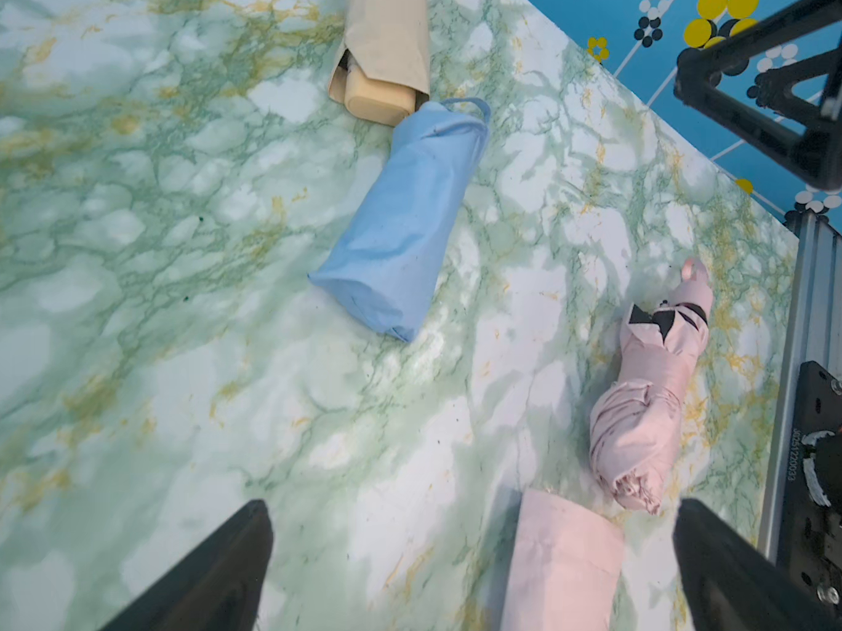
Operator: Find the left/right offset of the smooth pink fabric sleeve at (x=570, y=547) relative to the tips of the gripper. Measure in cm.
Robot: About 6.1 cm right, I think.
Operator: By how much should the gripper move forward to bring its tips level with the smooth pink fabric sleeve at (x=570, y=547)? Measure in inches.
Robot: About 3.4 in.
